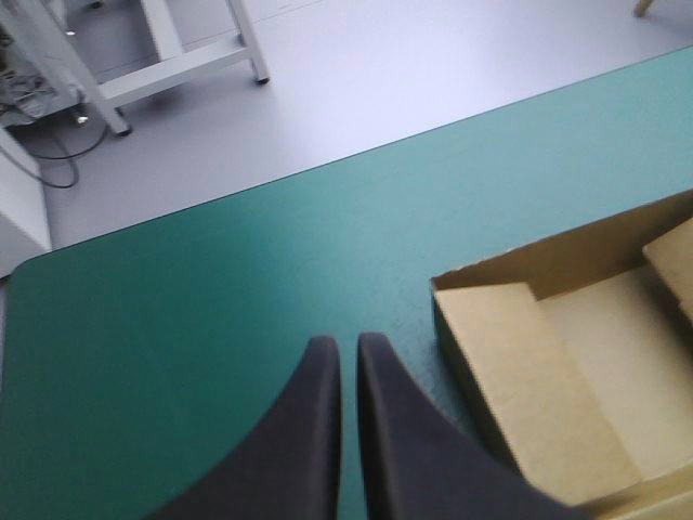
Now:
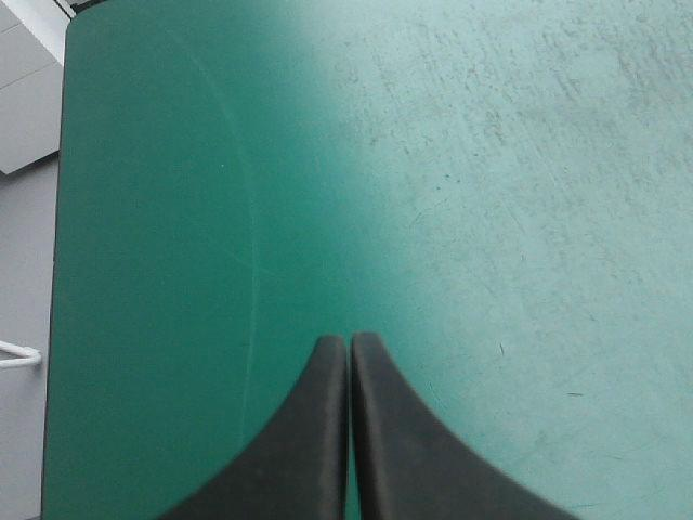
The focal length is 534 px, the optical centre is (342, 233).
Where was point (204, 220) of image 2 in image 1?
out of view
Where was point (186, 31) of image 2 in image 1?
[128, 312]
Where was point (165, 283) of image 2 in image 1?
out of view
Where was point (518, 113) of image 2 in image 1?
hidden
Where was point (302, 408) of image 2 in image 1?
on the gripper
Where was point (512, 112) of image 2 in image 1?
hidden
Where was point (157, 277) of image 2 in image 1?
out of view
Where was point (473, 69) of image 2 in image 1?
hidden
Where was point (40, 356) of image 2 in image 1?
out of view
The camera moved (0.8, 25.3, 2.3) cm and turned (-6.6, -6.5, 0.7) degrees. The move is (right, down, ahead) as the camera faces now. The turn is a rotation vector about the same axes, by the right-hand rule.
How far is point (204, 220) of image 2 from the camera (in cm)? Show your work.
Same point in image 1: out of view, so can't triangulate
Estimated depth ≈ 49.0 cm
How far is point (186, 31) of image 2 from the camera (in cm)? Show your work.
Same point in image 1: (128, 312)
Lens distortion: small
Corrected for the turn = (128, 312) rotated by (6.6, 6.5, -0.7) degrees = (198, 250)
Disparity in y = 250 − 31 = 219 px
Pixels from centre = 250 − 233 = 17 px
Depth = (focal length × move down − pixels from centre × move ahead) / disparity = (534 × 25.3 − 17 × 2.3) / 219 = (13510.2 − 39.1) / 219 = 13471.1 / 219 = 61.5 cm
